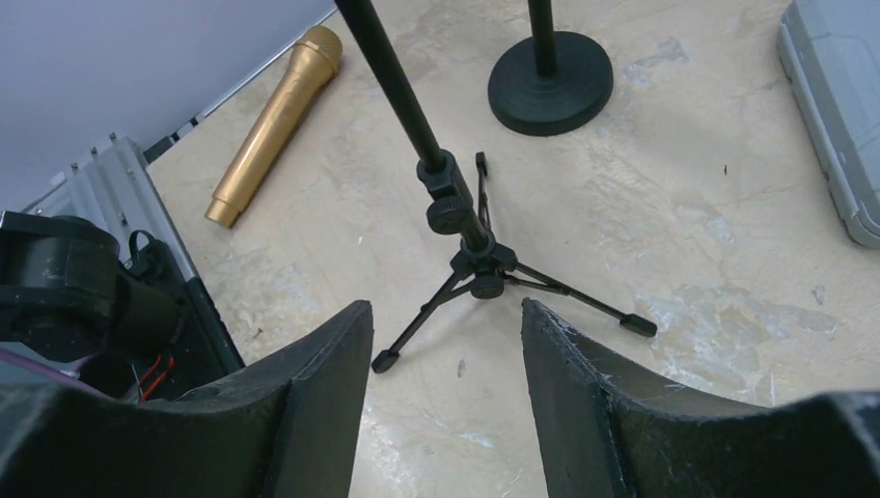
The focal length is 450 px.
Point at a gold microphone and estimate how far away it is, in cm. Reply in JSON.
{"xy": [312, 67], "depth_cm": 46.2}
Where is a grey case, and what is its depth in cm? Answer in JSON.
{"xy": [829, 28], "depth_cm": 30.4}
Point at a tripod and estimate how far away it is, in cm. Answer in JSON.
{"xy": [484, 259], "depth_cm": 28.3}
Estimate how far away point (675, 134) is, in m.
0.355
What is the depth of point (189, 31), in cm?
52.0
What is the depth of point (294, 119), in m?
0.461
